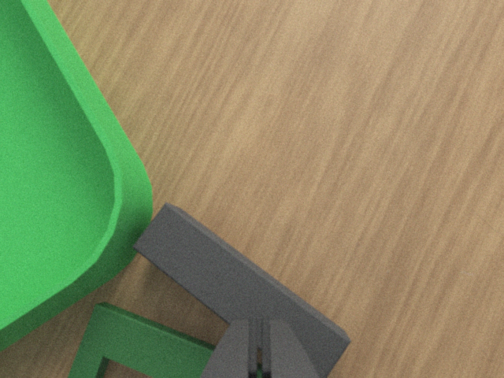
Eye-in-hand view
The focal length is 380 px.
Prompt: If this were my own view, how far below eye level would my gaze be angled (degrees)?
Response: 78

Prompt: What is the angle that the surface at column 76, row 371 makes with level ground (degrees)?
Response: 0

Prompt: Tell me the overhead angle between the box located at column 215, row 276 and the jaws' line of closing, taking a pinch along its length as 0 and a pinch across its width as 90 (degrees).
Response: 36

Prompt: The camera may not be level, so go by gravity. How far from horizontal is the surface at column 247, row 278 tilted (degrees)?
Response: 0

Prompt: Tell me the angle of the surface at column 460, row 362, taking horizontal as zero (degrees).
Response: 0

